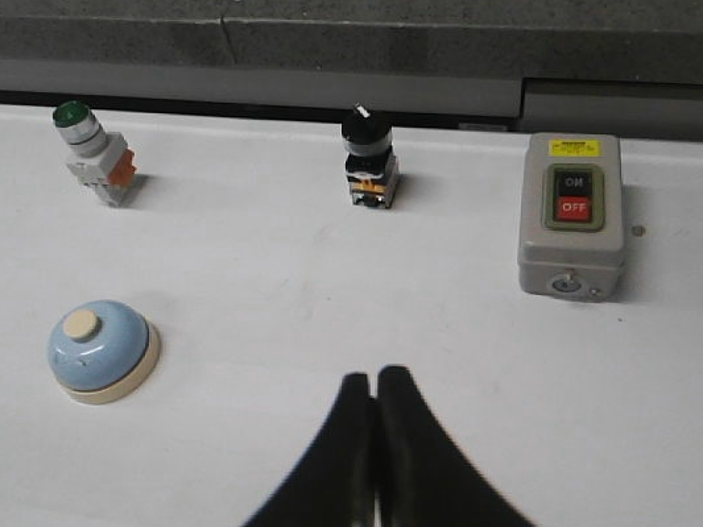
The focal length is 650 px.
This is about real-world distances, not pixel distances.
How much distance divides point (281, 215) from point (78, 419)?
19.0 centimetres

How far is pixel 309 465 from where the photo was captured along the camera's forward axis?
3.23 inches

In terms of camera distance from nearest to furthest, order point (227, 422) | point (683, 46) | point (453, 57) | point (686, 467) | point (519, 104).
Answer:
point (686, 467) → point (227, 422) → point (683, 46) → point (453, 57) → point (519, 104)

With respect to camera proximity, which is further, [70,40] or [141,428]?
[70,40]

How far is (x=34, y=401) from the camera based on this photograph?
41.1 cm

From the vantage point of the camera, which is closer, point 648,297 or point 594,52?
point 648,297

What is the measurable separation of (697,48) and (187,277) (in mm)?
370

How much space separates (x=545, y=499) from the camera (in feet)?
1.093

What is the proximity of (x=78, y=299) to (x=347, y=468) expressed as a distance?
423 millimetres

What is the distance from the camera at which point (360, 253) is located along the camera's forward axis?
451mm

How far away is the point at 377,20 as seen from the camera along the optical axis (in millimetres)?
457

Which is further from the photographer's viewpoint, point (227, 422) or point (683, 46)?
point (683, 46)

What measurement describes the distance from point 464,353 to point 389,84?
232 mm

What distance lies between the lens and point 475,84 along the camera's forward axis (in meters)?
0.491

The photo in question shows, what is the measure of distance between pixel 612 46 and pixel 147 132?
0.380 metres

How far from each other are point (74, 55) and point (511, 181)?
37.0 cm

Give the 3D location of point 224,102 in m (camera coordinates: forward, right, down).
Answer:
(0.566, -0.110, -0.141)

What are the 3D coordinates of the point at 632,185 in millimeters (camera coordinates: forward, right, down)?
(457, 200, -56)

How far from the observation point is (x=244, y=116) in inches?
22.61

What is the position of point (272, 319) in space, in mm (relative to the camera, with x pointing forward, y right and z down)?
(427, -52, 36)

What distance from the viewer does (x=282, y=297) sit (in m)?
0.436

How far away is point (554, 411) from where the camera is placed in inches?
14.21

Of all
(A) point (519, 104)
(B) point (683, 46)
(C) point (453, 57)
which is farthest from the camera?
(A) point (519, 104)
